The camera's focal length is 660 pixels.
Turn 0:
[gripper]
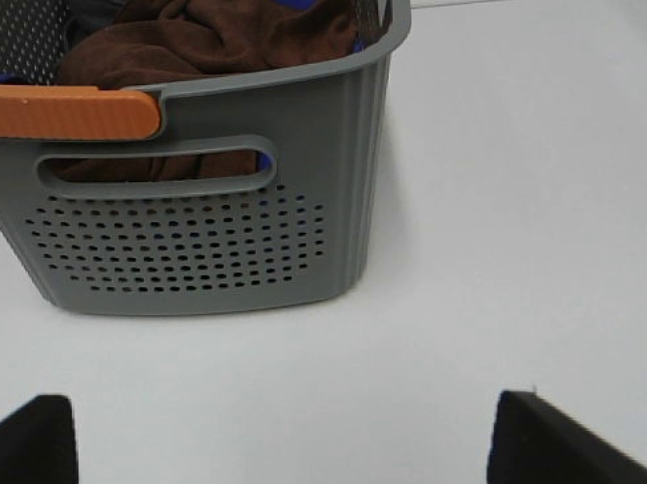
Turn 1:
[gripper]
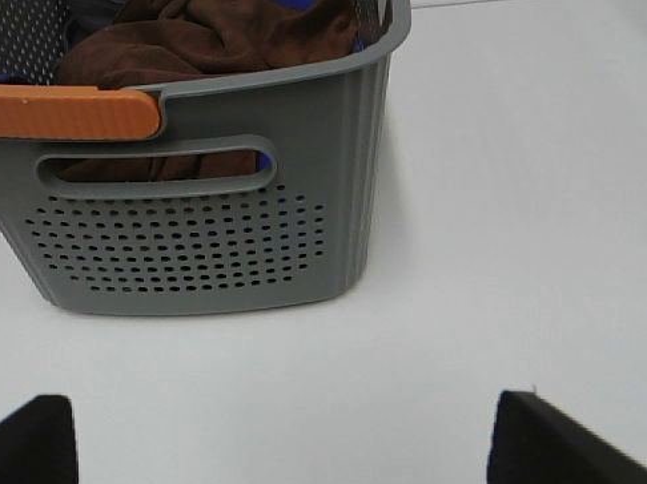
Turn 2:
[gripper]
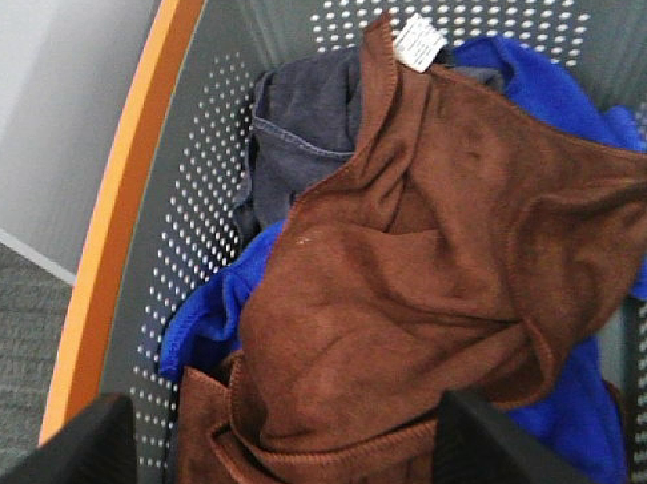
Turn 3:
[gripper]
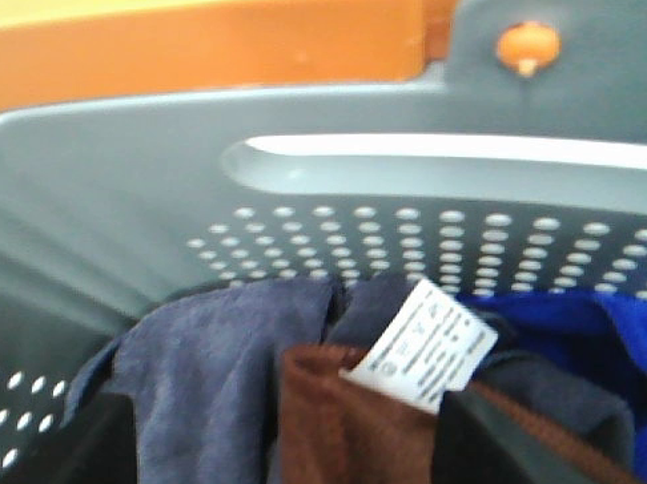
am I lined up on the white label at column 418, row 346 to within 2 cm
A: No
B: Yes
A
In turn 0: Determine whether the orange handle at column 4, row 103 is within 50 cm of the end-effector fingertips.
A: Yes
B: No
A
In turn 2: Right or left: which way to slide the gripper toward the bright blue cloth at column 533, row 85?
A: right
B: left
A
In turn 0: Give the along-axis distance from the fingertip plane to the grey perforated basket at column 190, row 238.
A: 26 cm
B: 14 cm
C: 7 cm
A
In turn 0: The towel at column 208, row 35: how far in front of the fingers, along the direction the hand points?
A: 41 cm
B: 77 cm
A
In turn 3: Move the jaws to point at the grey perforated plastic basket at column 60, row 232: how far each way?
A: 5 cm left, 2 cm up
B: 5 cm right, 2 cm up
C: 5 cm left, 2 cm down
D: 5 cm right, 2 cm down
A
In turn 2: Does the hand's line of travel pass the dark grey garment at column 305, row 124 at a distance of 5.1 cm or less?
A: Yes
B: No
A
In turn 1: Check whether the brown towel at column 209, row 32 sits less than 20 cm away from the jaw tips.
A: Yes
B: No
B
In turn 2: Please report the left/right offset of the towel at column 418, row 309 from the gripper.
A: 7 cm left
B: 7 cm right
B
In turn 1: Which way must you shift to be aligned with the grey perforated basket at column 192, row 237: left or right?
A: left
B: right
A
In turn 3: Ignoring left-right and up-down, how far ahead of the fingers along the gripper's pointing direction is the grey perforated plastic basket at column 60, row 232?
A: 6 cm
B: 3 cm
A
